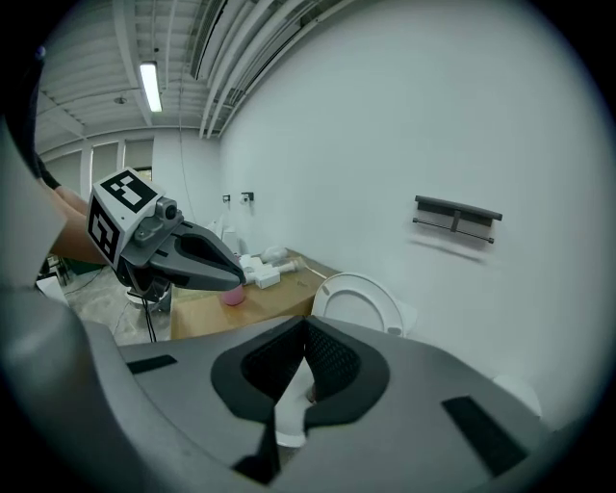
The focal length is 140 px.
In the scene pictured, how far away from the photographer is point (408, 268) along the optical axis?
55.4 cm

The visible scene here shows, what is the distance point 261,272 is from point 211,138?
3898 millimetres

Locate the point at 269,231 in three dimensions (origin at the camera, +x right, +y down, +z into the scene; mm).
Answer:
(-386, -153, 1424)

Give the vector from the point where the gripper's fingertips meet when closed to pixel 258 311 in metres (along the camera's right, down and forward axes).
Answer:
(-0.183, 0.197, 0.414)

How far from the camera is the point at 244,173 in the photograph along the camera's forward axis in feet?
5.602

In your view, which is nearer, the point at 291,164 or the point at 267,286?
the point at 267,286

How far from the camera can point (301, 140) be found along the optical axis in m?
0.879

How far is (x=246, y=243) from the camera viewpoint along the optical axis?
2.003m

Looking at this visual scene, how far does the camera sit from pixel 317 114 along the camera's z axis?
738mm

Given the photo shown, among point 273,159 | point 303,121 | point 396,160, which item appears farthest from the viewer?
point 273,159

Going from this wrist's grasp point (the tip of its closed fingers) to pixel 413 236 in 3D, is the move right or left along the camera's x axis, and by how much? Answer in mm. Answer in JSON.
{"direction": "right", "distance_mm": 440}

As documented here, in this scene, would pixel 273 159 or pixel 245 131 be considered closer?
pixel 273 159

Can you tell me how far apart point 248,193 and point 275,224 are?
66.5 centimetres

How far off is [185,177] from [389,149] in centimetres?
391.4

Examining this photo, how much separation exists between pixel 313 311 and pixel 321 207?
586 millimetres

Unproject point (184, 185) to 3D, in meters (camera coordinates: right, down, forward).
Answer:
(-2.805, -1.402, 2.588)

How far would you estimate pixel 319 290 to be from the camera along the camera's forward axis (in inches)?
22.95

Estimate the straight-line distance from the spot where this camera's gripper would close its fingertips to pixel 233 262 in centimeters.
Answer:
11.6

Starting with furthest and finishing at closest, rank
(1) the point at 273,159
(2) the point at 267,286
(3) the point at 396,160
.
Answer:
(1) the point at 273,159
(2) the point at 267,286
(3) the point at 396,160

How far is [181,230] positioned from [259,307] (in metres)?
0.465

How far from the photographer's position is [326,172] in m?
0.790

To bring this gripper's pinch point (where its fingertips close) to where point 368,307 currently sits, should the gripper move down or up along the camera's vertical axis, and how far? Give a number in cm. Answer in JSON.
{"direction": "down", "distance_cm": 14.8}

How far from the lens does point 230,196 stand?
2361 mm

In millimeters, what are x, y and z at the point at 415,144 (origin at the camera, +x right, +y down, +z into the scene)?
(430, -408, 433)

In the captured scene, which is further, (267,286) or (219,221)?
(219,221)

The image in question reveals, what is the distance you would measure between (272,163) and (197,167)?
289.1 centimetres

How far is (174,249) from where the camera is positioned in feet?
0.421
